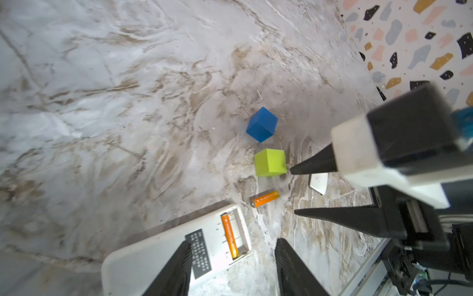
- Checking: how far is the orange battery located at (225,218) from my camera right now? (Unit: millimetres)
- 181 millimetres
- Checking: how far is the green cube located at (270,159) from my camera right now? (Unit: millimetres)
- 215 millimetres
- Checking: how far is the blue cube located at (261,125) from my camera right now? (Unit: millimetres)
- 224 millimetres
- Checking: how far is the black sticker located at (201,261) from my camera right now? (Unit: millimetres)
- 158 millimetres
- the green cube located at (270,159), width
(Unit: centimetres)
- 4.1 centimetres
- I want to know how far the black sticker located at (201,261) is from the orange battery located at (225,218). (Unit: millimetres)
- 44 millimetres
